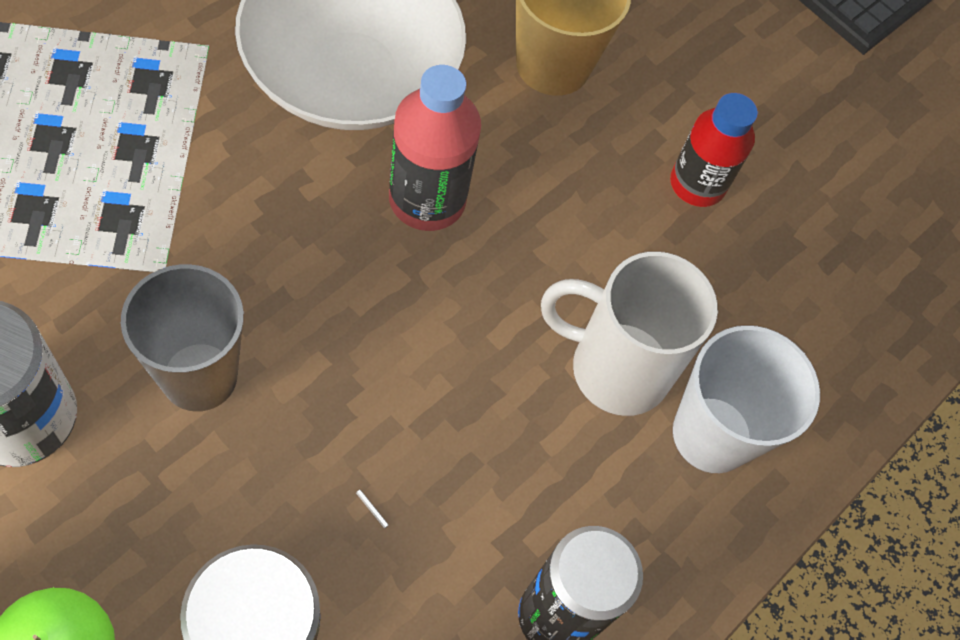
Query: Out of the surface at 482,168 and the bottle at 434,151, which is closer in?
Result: the bottle at 434,151
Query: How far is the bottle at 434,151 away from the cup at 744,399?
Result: 28 centimetres
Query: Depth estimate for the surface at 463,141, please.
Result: 77 centimetres
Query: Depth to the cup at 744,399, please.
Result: 81 centimetres
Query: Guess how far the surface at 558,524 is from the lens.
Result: 78 centimetres
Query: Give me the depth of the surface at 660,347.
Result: 84 centimetres
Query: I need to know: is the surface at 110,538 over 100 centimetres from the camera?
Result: no
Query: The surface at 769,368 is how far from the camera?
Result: 77 centimetres
